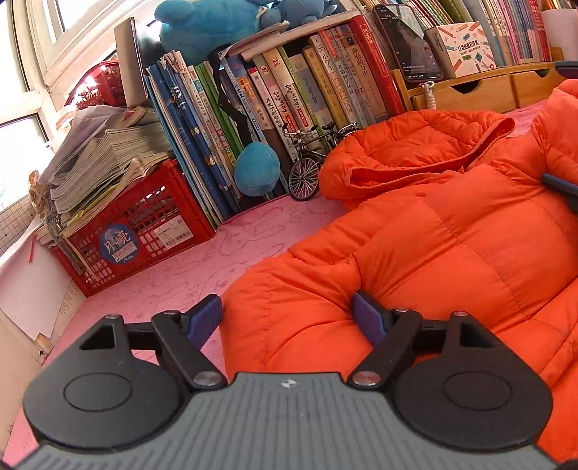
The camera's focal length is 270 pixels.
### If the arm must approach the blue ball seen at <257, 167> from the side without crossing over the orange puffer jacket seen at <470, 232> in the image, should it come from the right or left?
left

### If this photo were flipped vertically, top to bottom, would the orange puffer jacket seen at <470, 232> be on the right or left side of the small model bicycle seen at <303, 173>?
right

